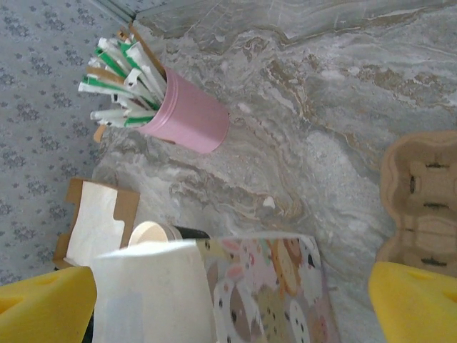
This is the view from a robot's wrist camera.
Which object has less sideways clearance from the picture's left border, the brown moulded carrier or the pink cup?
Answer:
The pink cup.
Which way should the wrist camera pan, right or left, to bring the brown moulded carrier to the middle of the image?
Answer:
Right.
